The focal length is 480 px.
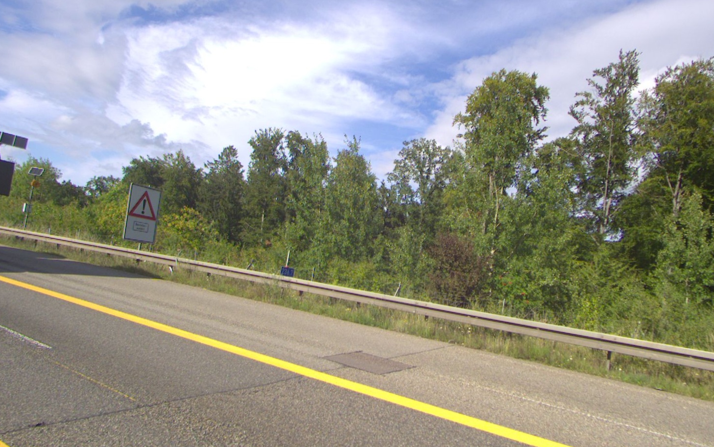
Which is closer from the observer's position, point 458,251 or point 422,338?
point 422,338

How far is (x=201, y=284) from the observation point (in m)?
15.3

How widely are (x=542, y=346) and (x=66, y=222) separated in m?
46.6

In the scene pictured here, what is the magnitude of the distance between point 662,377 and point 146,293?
1125 centimetres

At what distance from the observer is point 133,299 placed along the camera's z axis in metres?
10.6

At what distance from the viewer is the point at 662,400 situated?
277 inches

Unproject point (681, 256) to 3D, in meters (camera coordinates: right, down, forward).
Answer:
(13.22, 1.28, 19.11)

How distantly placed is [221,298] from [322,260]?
15.5m

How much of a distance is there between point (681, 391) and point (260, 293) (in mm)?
10186

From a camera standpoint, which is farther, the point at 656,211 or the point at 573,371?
the point at 656,211

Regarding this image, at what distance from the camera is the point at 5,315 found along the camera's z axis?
722 cm

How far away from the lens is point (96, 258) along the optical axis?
19192 millimetres

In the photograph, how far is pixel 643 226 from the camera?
49334 millimetres

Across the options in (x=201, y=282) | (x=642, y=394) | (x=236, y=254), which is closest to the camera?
(x=642, y=394)

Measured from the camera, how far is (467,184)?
2207cm

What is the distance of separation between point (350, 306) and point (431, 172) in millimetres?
62719

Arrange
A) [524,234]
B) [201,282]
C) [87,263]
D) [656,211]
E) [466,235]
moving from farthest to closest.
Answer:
[656,211]
[524,234]
[466,235]
[87,263]
[201,282]

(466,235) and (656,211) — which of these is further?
(656,211)

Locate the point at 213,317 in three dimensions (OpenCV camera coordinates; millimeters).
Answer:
(-2836, 1800, 9585)

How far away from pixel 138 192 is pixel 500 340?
1415 centimetres

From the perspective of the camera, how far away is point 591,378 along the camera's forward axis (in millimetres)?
8114

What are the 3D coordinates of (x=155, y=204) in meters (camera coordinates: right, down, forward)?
(-7.63, -0.68, 18.75)

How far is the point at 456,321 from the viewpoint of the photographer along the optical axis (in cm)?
1118
